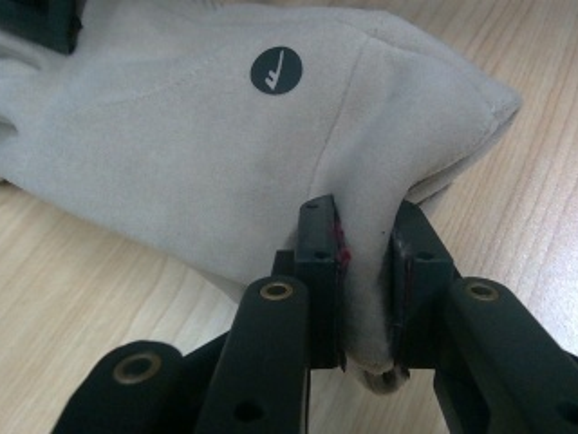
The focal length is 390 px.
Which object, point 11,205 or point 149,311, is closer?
point 149,311

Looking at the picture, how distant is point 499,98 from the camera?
0.111 meters

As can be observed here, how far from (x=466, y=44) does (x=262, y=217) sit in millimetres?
110

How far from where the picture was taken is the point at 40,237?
0.574ft

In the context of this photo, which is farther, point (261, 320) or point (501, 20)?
point (501, 20)

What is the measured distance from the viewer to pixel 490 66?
0.144 m

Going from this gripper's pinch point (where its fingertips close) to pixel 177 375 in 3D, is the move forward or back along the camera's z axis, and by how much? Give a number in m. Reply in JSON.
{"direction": "back", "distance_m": 0.054}

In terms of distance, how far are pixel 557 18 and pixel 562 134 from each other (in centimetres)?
5.2

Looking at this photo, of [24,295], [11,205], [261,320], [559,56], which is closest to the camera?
[261,320]

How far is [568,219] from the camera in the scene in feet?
0.386

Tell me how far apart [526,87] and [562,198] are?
4.5cm

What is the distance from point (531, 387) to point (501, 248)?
0.274 ft

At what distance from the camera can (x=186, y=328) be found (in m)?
0.142

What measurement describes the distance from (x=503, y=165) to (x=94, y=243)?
0.159m

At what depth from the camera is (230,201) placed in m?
0.121

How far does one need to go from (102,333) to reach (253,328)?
0.362 feet

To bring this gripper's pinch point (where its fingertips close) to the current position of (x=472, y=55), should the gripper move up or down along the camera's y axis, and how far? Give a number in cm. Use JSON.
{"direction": "up", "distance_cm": 7.1}

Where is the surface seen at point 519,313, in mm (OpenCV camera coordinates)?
(38, 16, 61)

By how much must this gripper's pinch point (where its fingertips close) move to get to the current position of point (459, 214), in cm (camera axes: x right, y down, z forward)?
(3.9, -0.8, 1.6)

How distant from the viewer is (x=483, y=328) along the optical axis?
0.191 ft

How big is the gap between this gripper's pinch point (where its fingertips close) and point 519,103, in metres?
0.076

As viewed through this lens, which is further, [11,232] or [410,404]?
[11,232]

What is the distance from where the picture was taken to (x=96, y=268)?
0.529 feet

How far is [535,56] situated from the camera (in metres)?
0.140

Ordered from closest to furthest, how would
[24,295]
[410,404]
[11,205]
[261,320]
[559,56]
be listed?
[261,320] < [410,404] < [559,56] < [24,295] < [11,205]

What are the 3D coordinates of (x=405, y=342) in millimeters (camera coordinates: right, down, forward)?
(23, 25, 76)

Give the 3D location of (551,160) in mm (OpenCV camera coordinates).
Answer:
(89, -19, 126)
